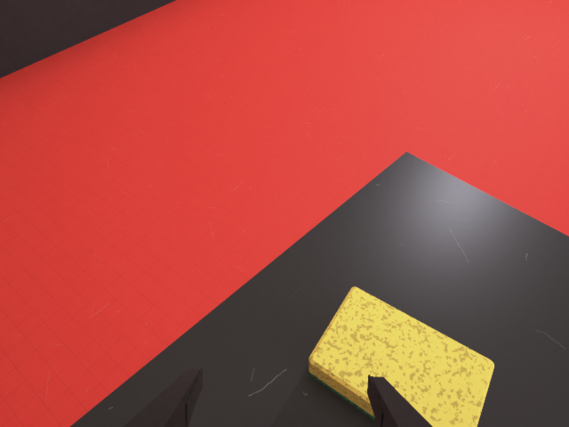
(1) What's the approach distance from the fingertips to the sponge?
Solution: 2.8 in
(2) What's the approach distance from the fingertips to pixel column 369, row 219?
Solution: 7.4 in
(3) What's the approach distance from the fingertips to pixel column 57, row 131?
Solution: 12.2 in
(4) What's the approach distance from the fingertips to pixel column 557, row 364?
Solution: 3.7 in
